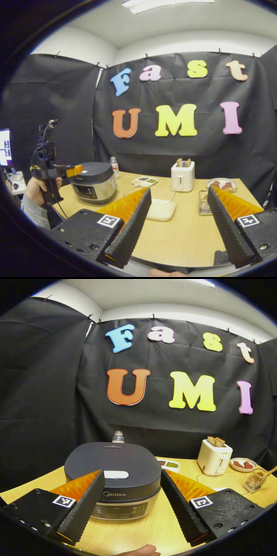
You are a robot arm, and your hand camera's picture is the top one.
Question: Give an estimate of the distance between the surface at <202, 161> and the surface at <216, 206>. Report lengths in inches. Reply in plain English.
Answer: Straight-line distance, the surface at <202, 161> to the surface at <216, 206>: 34.7 inches.

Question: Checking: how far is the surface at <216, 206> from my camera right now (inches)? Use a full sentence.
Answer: The z-distance from the camera to the surface at <216, 206> is 3.3 inches.

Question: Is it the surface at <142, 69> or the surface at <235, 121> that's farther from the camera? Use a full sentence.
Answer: Between the surface at <142, 69> and the surface at <235, 121>, the greater distance from the camera belongs to the surface at <142, 69>.

